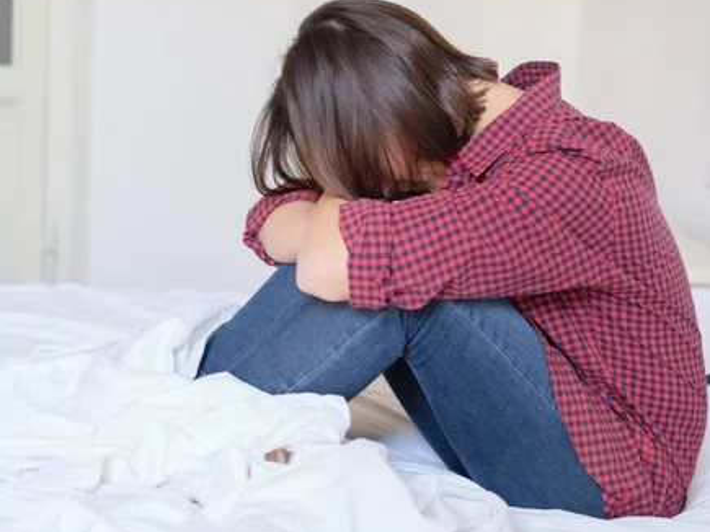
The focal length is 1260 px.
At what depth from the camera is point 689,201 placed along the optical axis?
117 inches

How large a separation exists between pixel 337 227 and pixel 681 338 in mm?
435

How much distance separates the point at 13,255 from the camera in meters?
3.76

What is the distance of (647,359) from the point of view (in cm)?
144

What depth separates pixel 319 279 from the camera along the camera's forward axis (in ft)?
4.38

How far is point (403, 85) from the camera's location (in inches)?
52.9

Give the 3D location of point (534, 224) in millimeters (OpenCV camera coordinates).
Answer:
(186, -43, 1302)

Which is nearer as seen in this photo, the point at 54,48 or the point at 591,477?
the point at 591,477

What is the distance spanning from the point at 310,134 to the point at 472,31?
254 cm

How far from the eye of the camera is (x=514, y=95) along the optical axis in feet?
4.72

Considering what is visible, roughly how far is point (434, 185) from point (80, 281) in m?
2.42

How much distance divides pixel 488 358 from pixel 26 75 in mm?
2628

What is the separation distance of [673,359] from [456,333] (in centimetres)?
28

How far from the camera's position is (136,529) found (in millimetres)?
1204

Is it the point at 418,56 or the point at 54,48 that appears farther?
the point at 54,48

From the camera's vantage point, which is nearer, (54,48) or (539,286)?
(539,286)

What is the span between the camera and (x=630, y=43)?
3.38 metres

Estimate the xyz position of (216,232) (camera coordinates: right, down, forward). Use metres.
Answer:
(-0.41, -0.10, 3.71)

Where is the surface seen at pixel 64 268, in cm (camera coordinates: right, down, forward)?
(-85, 1, 372)

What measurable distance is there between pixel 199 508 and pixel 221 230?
8.13ft

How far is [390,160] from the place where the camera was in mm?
1382
